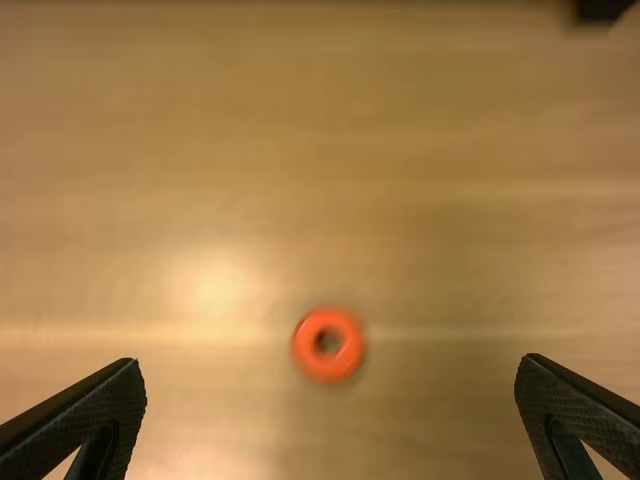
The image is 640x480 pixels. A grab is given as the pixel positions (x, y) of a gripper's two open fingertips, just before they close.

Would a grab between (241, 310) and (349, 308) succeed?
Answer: No

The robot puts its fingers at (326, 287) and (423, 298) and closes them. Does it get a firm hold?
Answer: No

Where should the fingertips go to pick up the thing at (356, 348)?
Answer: [[276, 340], [378, 353]]

